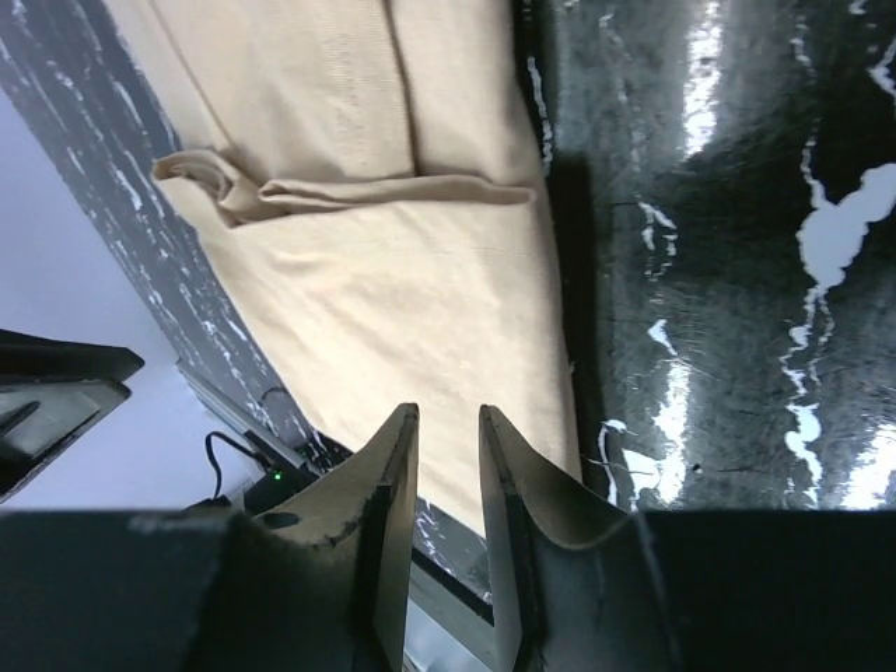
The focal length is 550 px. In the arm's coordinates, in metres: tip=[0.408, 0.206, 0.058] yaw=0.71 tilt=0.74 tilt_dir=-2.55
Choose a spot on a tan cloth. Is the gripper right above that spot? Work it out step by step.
Tan cloth: at (356, 181)
Spot straight below the gripper: (528, 341)
Offset right in the image ≈ -0.068 m
Offset up in the image ≈ 0.031 m
Image right, in the arm's axes = (cos(yaw), sin(yaw)) = (cos(0.71), sin(0.71)) = (0.758, 0.652)
Image up, in the arm's axes = (-sin(yaw), cos(yaw)) = (-0.652, 0.758)
Move = offset right * image right + offset up * image up = -0.068 * (0.758, 0.652) + 0.031 * (-0.652, 0.758) = (-0.072, -0.021) m
New position = tip + move = (0.408, 0.206) + (-0.072, -0.021) = (0.336, 0.185) m
Distance to move = sqrt((-0.072)^2 + (-0.021)^2) = 0.075 m
Lined up (within 0.02 m)? 0.075 >= 0.02, so no
